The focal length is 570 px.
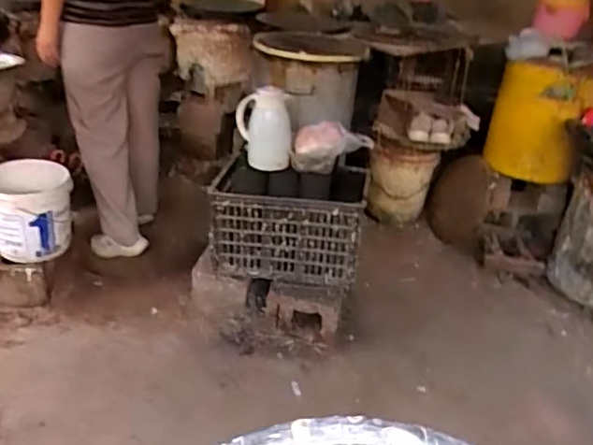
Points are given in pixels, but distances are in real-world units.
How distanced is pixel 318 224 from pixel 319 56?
544 mm

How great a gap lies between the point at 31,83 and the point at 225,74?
80.2 centimetres

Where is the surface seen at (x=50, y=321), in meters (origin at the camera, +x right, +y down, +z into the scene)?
(-0.830, 0.333, 1.911)

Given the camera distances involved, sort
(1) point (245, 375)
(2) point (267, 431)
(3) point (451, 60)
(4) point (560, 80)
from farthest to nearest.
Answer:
(3) point (451, 60) → (4) point (560, 80) → (1) point (245, 375) → (2) point (267, 431)

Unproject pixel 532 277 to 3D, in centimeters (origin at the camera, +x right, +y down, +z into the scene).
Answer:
(90.1, 20.9, 215.9)

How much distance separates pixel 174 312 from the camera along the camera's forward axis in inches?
77.78

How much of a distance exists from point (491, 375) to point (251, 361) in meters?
0.794

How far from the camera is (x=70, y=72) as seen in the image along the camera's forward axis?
6.684ft

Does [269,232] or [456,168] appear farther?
[456,168]

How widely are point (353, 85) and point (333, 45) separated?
19.2 cm

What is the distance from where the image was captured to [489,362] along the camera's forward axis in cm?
192.6

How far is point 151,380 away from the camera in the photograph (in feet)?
5.913

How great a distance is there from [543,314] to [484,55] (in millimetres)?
1127

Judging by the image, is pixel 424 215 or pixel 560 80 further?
pixel 424 215

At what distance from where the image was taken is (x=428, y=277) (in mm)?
2240

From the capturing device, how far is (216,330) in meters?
1.924

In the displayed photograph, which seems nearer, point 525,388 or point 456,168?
point 525,388

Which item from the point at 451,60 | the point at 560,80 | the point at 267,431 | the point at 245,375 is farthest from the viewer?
the point at 451,60

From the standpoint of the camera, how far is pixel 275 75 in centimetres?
198.5

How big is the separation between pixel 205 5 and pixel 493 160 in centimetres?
139.2

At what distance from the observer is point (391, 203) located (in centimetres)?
250.2

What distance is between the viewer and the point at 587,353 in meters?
1.875

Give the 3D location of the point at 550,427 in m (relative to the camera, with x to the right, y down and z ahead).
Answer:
(0.733, 0.593, 1.633)
